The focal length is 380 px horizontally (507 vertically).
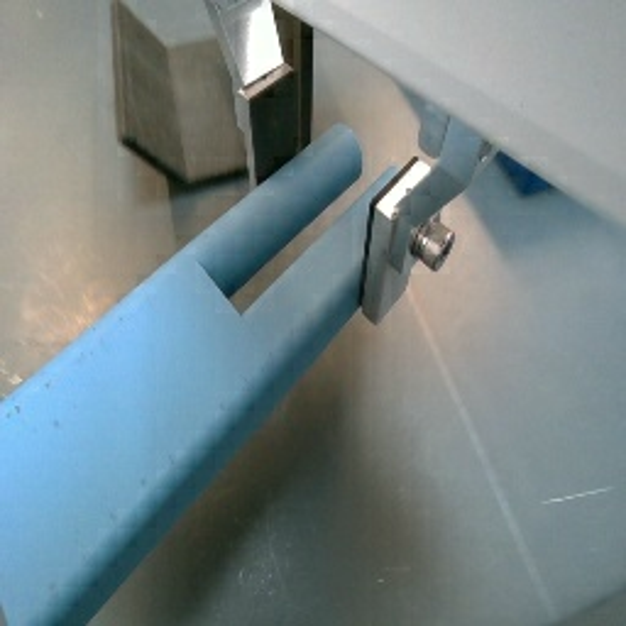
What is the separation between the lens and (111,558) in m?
0.095

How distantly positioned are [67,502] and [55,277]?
13.7cm

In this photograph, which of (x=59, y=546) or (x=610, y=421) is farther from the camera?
(x=610, y=421)

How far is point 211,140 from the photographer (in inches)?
9.42

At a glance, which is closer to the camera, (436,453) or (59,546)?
(59,546)

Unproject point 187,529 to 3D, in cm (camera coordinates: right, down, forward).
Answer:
(-4.6, 6.4, 14.9)

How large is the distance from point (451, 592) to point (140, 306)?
134mm

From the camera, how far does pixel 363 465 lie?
0.160 metres

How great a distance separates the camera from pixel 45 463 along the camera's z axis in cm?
10.0

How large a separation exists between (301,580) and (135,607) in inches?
2.39

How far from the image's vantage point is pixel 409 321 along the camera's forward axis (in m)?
0.191

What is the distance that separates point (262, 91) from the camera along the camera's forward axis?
0.139 m

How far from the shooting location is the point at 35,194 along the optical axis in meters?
0.228

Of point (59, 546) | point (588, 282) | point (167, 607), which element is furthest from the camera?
point (588, 282)

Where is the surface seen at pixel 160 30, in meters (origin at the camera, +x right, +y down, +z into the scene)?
(-0.120, -0.174, 0.311)

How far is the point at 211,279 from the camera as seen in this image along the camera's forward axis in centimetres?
13.0

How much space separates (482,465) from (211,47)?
0.277 meters

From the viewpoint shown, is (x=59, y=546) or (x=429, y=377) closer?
(x=59, y=546)

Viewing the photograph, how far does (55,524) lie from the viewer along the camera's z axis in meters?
0.094

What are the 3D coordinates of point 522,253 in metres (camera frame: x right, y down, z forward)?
(0.121, -0.025, 0.211)

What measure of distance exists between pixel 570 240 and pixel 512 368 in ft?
0.266

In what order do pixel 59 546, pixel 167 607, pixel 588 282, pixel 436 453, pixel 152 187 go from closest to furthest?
pixel 59 546 → pixel 167 607 → pixel 436 453 → pixel 588 282 → pixel 152 187

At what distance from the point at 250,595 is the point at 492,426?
0.374 feet
